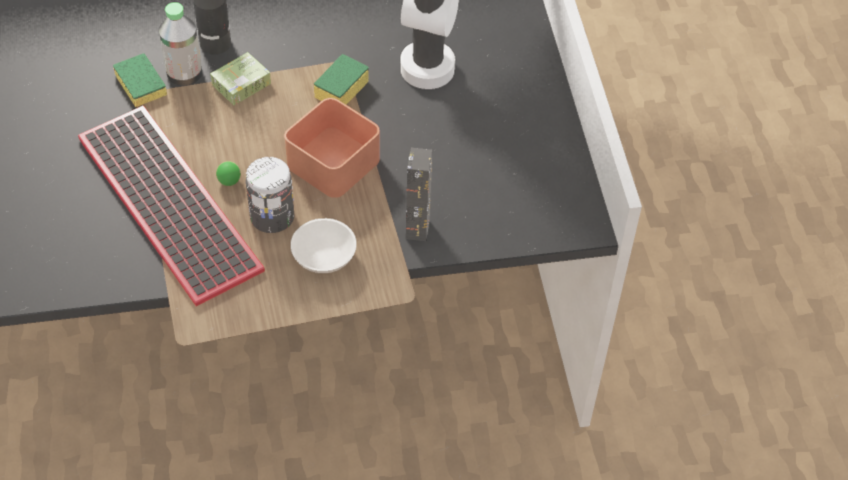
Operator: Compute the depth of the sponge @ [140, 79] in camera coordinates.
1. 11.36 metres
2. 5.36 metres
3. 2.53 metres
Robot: 3
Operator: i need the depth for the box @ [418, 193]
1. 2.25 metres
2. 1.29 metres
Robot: 1
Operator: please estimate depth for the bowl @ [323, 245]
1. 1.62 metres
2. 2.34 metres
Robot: 2
